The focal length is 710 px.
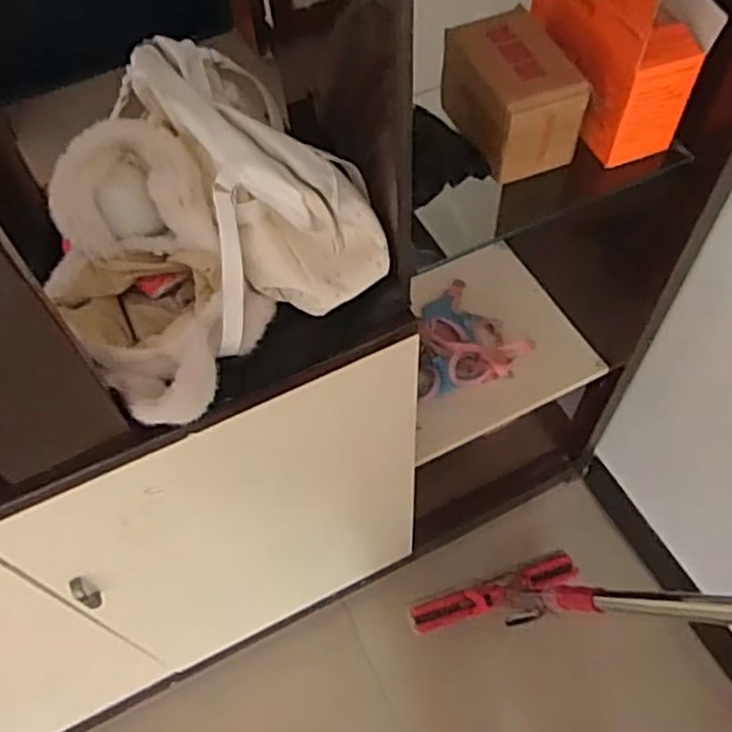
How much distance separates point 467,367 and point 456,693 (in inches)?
25.99

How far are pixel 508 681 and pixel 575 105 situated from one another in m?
1.078

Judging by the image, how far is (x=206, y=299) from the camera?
0.712 metres

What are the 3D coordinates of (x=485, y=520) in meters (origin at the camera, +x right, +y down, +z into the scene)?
(0.257, 0.331, 1.531)

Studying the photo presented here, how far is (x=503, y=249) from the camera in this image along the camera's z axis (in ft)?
4.489

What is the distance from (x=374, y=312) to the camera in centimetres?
77.0

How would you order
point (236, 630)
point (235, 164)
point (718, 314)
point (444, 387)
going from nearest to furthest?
1. point (235, 164)
2. point (718, 314)
3. point (444, 387)
4. point (236, 630)

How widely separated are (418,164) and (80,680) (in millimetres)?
1154

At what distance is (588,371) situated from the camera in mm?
1247

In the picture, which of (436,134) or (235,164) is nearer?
(235,164)

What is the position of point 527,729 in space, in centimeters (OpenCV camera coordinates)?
(30.6, 68.6, 134.8)

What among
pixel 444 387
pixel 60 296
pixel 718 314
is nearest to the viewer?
pixel 60 296

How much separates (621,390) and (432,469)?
41.6 centimetres

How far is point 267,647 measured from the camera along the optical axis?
146.4 cm

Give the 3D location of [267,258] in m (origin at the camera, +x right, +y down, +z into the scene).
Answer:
(-0.098, -0.107, 0.708)

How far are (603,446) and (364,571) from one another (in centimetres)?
54.5

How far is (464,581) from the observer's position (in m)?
1.523

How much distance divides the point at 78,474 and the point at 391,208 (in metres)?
0.413

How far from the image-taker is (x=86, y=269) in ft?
2.432

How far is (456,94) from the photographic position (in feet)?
2.860

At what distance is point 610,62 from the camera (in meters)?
0.789

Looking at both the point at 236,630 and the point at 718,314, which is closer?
the point at 718,314

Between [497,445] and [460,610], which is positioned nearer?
[460,610]
